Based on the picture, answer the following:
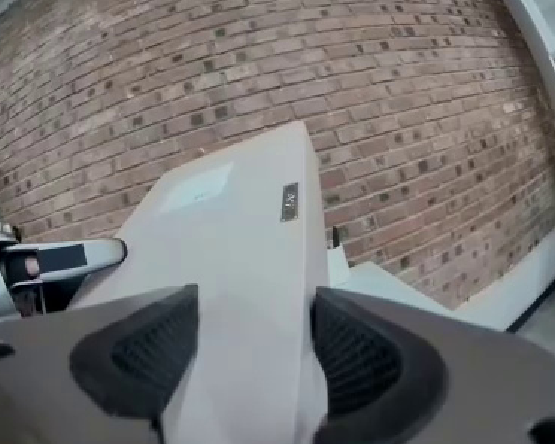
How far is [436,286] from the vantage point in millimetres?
801

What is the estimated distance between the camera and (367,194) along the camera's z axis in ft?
2.360

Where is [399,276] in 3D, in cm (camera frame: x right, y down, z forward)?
(43.0, 20.3, 77.2)

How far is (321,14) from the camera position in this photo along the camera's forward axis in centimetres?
61.7

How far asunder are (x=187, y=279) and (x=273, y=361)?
0.213 feet

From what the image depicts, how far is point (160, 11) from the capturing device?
1.810 ft

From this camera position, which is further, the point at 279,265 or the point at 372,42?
the point at 372,42

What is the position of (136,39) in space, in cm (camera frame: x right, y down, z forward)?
(-51.4, -65.1, 56.1)

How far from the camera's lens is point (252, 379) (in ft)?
0.262

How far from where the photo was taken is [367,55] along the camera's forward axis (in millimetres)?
656

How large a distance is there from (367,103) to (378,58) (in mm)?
199

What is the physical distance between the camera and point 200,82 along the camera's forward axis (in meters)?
0.614

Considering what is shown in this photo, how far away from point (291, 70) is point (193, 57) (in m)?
0.342

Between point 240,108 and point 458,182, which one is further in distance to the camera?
point 458,182

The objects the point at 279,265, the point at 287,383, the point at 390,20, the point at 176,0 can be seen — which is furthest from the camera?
the point at 390,20

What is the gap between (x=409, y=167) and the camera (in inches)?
28.55

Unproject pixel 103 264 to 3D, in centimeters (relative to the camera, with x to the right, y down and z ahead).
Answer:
(-13.4, 3.9, 15.1)

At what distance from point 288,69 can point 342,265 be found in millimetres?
638

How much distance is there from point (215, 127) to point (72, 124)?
0.563 m

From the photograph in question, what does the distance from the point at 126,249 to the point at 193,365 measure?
10.5 centimetres

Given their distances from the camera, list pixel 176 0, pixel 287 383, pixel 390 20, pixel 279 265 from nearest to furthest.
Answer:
pixel 287 383
pixel 279 265
pixel 176 0
pixel 390 20

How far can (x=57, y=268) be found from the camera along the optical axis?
0.418 ft
